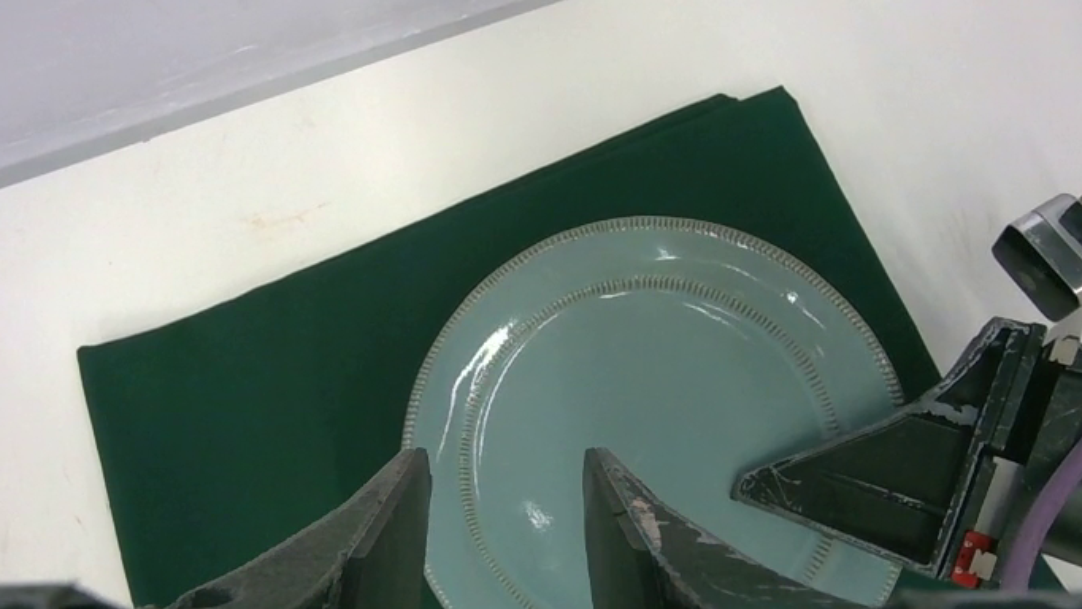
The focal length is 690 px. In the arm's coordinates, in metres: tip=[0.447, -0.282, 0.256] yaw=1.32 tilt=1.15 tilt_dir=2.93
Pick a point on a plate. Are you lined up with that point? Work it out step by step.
Plate: pixel (579, 341)
Spot straight below the gripper: (546, 521)
Offset right in the image ≈ 0.020 m
Offset up in the image ≈ 0.090 m
Image right, in the arm's axes = (cos(yaw), sin(yaw)) = (cos(1.32), sin(1.32)) = (0.248, 0.969)
Image up, in the arm's axes = (-sin(yaw), cos(yaw)) = (-0.969, 0.248)
Move = offset right × image right + offset up × image up = 0.020 × (0.248, 0.969) + 0.090 × (-0.969, 0.248) = (-0.082, 0.042) m
Target = tip + move = (0.447, -0.282) + (-0.082, 0.042) = (0.365, -0.240) m
Distance to move = √((-0.082)² + 0.042²) = 0.092 m
Lined up (within 0.02 m)? 0.092 ≥ 0.02, so no
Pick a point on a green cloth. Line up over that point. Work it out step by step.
Green cloth: pixel (248, 398)
Spot straight below the gripper: (546, 521)
Offset right in the image ≈ -0.174 m
Offset up in the image ≈ 0.074 m
Image right, in the arm's axes = (cos(yaw), sin(yaw)) = (cos(1.32), sin(1.32)) = (0.248, 0.969)
Image up, in the arm's axes = (-sin(yaw), cos(yaw)) = (-0.969, 0.248)
Move = offset right × image right + offset up × image up = -0.174 × (0.248, 0.969) + 0.074 × (-0.969, 0.248) = (-0.115, -0.150) m
Target = tip + move = (0.447, -0.282) + (-0.115, -0.150) = (0.332, -0.432) m
Distance to move = √((-0.115)² + (-0.150)²) = 0.189 m
Lined up before the move (within 0.02 m)? 0.189 ≥ 0.02, so no
